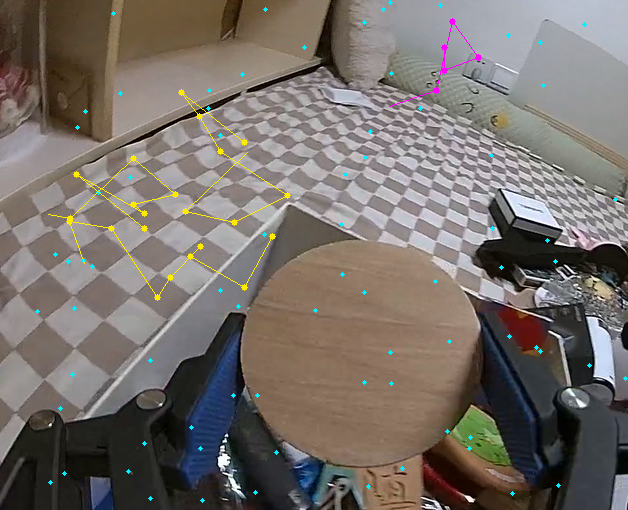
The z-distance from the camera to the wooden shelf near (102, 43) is 362 mm.
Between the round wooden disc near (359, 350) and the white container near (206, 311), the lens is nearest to the round wooden disc.
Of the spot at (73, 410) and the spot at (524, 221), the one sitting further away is the spot at (524, 221).
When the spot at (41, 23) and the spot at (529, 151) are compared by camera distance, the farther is the spot at (529, 151).
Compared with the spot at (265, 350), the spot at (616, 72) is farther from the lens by 819 mm.
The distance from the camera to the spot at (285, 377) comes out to 102 mm.
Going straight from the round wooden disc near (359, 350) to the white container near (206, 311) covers 154 mm.
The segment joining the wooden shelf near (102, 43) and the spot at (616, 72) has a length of 1385 mm.
